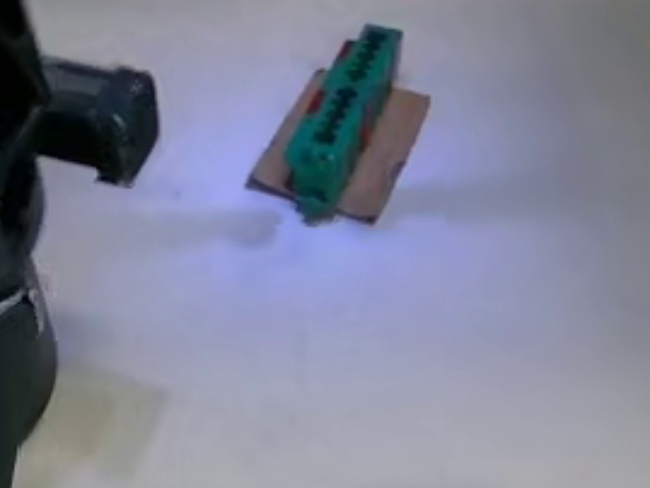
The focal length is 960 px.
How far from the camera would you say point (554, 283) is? Its depth is about 17.3 centimetres.
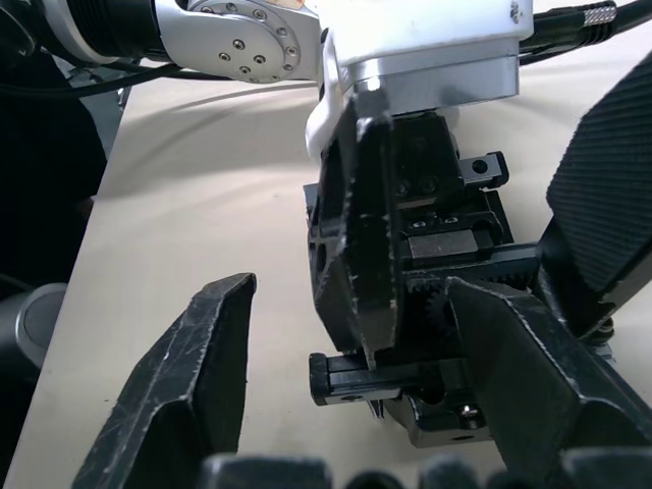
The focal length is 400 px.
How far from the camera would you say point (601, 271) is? Its depth is about 7.1 centimetres.
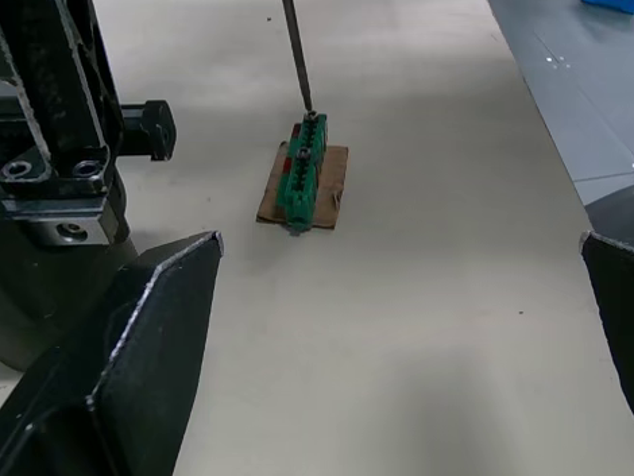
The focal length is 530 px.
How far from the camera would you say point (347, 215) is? Its depth is about 18.3 centimetres.
